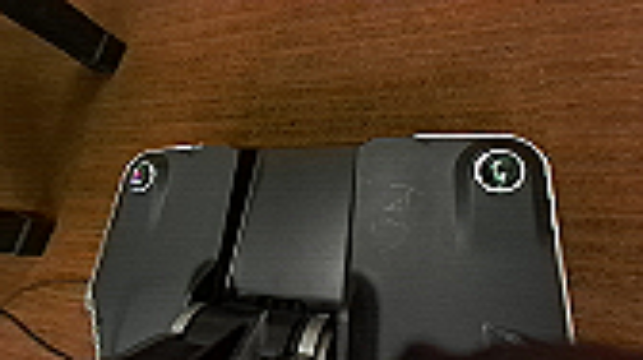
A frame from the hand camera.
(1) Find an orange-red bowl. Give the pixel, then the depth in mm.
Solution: No orange-red bowl in view, so I can't say.
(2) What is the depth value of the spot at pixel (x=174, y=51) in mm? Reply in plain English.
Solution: The spot at pixel (x=174, y=51) sits 967mm from the camera.
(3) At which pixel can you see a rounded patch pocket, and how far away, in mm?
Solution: I can't tell, because I don't see any rounded patch pocket.
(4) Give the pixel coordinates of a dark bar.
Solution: (x=66, y=36)
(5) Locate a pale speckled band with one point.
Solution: I can't answer that: there isn't a pale speckled band in the photo.
